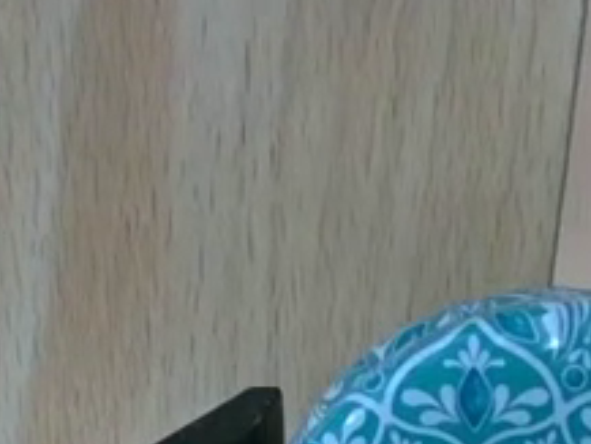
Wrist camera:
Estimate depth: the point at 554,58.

around 24.7cm

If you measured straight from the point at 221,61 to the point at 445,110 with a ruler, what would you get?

around 6.5cm

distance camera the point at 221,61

around 26.3cm

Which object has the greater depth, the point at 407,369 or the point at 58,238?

the point at 58,238

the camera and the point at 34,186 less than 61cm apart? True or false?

true

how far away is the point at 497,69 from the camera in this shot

around 25.0cm

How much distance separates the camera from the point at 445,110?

around 25.4cm

